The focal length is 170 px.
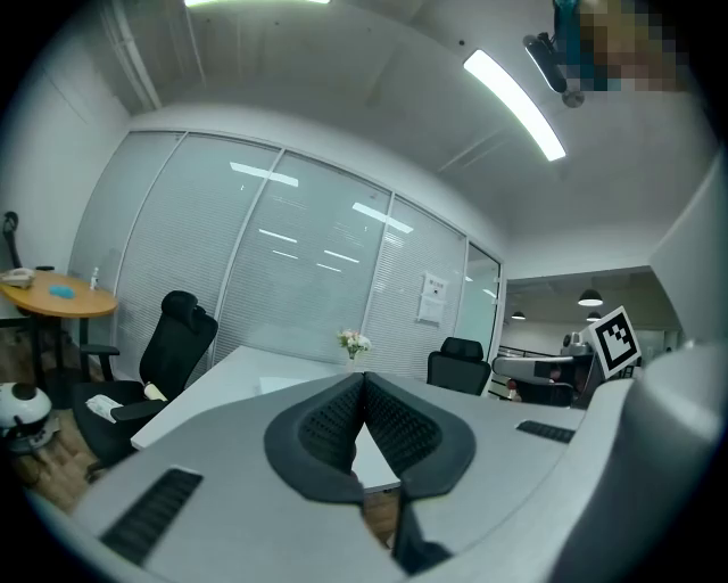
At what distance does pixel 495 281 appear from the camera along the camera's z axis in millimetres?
2500

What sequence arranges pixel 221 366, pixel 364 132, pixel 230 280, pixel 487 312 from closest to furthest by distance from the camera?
pixel 221 366, pixel 230 280, pixel 364 132, pixel 487 312

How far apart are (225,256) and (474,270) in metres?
2.906

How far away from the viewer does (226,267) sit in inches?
43.95

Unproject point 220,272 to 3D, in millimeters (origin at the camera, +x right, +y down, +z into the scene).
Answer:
(-1111, -136, 1097)

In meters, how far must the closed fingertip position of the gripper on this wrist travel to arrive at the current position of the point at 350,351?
1.154

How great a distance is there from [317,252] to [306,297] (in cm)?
39.1

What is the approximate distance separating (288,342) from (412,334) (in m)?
1.182

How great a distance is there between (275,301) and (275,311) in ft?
0.263

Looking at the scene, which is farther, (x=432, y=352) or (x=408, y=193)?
(x=408, y=193)

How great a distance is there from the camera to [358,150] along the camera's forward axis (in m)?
1.589

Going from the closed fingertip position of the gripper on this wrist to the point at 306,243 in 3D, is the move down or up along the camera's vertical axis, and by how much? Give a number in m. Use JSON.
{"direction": "up", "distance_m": 0.447}

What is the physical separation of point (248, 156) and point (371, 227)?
1.373m

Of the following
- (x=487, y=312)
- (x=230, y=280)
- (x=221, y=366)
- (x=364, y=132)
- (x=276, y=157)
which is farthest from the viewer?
(x=487, y=312)

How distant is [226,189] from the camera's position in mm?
1115

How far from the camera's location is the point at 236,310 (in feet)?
3.733

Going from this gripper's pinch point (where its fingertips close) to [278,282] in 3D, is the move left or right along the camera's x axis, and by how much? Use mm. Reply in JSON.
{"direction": "left", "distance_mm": 687}

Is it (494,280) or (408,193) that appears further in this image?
(494,280)

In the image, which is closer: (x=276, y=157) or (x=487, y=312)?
(x=276, y=157)

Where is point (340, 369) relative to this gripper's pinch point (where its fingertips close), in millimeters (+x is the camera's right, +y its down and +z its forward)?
(-194, 569, 1164)

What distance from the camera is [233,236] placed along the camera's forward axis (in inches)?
44.97

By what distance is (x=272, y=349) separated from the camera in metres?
1.220

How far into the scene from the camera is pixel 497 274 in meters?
2.540

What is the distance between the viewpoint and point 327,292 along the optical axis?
4.634ft

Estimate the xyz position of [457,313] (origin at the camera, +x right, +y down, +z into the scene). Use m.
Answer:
(1.160, 0.291, 1.979)

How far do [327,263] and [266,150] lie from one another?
127.4 centimetres

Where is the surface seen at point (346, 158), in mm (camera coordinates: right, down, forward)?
(-188, -1366, 1530)
